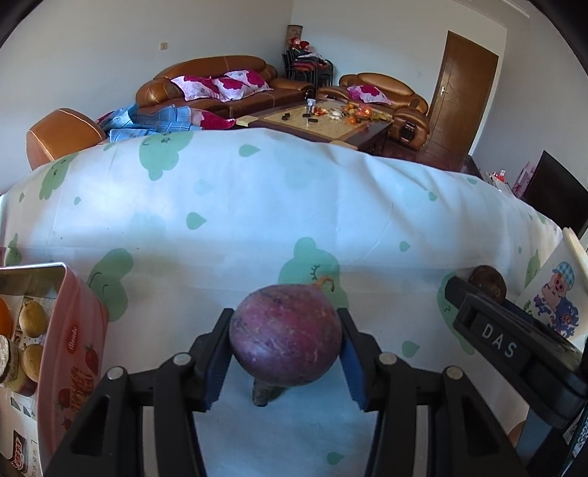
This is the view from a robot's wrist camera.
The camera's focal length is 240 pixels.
Between the spot at pixel (392,108) and the spot at pixel (155,300), the one that comes first in depth is the spot at pixel (155,300).
From the lens, the spot at pixel (161,248) is about 5.6in away.
Measured from the camera, the spot at pixel (154,152) is 5.7in away.
The camera is separated from the spot at pixel (421,232) by 6.1in.
The distance of the spot at pixel (392,108) from the spot at pixel (483,245) is about 127.4in.
